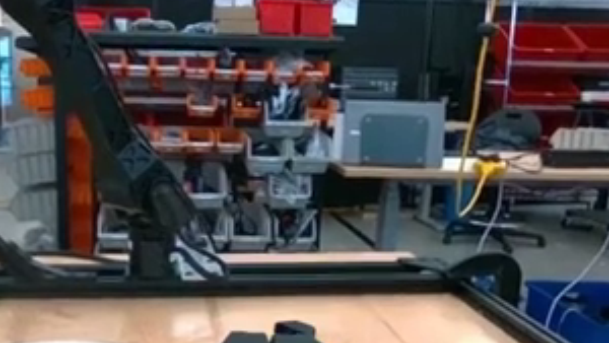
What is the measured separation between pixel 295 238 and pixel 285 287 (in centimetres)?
162.7

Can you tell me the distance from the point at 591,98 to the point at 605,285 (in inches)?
46.70

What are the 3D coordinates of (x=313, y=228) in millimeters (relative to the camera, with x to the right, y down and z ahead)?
(26, 214, 2462)

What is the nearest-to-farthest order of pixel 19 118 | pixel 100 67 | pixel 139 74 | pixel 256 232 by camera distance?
pixel 100 67 < pixel 139 74 < pixel 256 232 < pixel 19 118

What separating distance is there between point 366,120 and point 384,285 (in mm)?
1646

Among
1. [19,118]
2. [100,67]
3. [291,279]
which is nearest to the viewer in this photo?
[100,67]

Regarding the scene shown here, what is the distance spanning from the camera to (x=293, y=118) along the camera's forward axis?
92.01 inches

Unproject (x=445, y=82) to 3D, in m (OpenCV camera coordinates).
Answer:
(0.864, -0.551, 4.404)

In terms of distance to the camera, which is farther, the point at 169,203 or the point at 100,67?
the point at 169,203

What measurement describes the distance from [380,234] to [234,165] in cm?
75.0

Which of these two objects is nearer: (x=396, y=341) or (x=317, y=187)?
(x=396, y=341)

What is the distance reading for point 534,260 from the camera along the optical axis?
141.93 inches

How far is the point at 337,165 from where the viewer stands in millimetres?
2363

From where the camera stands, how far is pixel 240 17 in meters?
2.368

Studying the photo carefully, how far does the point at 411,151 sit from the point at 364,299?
5.562 ft

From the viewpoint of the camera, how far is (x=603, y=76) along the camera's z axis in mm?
3952

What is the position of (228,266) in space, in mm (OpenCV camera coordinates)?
(-97, 120, 814)

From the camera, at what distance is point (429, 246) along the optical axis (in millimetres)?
3380

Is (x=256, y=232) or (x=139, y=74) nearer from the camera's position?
(x=139, y=74)

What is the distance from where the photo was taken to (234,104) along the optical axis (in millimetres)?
2312

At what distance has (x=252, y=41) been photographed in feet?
7.561

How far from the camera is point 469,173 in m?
2.400

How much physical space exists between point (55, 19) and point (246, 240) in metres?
1.748
